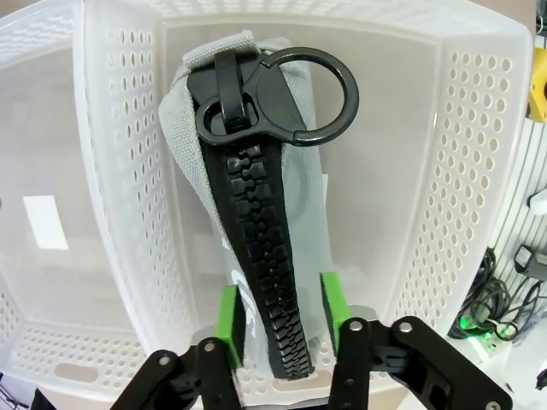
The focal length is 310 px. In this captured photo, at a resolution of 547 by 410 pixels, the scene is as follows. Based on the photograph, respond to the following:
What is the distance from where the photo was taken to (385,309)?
0.926 feet

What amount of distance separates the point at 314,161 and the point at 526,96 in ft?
0.411

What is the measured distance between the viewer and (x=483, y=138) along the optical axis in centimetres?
15.5

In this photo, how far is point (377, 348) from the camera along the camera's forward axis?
9.4 cm

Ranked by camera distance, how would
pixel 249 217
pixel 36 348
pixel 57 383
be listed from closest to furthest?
pixel 249 217 < pixel 57 383 < pixel 36 348

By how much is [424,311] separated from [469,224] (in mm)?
90

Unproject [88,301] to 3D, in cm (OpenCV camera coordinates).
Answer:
(-17.5, 8.6, 24.6)

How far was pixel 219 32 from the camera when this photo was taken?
0.525 ft

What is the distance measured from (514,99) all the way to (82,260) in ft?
1.069

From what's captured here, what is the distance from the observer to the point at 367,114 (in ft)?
0.632

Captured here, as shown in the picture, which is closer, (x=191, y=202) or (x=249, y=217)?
(x=249, y=217)

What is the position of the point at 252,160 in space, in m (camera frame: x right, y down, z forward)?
(-0.008, -0.017, 0.108)

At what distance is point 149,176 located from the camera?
0.171m

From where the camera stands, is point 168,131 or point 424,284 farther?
point 424,284

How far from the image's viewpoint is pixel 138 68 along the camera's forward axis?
0.140 m

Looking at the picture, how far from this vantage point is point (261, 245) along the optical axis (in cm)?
11.4

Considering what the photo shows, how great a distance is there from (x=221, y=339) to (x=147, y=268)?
8.7 cm

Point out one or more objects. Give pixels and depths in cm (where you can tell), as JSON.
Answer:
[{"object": "black zipper", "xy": [256, 221], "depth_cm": 11.2}, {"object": "pouch", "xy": [302, 196]}, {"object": "big pull ring", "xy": [353, 96]}]
